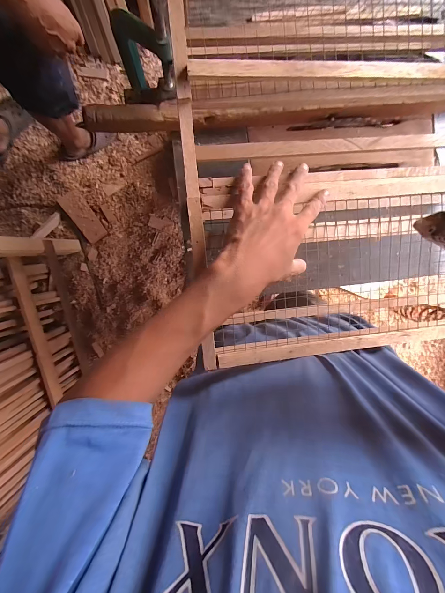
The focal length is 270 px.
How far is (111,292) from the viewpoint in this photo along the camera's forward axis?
130.7 cm

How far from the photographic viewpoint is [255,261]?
267 millimetres

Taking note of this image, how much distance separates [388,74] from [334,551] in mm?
459

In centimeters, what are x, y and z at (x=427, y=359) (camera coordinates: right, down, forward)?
(108.3, 33.5, 144.8)

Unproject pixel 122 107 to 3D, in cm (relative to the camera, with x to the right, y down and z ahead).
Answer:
(-20.4, -38.3, 55.7)

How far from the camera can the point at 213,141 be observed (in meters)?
0.616

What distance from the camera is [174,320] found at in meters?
0.258

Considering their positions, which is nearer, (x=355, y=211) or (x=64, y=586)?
(x=64, y=586)

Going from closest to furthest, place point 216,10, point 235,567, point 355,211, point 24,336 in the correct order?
point 235,567 < point 355,211 < point 216,10 < point 24,336

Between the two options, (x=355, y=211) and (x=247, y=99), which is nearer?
(x=247, y=99)

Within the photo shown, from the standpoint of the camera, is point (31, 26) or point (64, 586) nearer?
point (64, 586)

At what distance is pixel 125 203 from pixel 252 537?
1336 mm

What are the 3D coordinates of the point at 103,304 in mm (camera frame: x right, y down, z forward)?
(-561, 36, 1292)

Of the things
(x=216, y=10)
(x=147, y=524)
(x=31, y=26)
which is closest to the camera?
(x=147, y=524)

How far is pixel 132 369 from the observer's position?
243mm

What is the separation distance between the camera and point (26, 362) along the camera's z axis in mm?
1068

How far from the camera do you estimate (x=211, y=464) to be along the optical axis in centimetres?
24.2

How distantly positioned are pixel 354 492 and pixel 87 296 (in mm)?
1308

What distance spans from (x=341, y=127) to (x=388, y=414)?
0.661 m

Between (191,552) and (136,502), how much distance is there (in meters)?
0.064

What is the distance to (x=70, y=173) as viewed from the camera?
1.246m

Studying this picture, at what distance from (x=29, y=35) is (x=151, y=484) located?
866 millimetres

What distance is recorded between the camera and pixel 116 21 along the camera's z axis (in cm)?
46.6
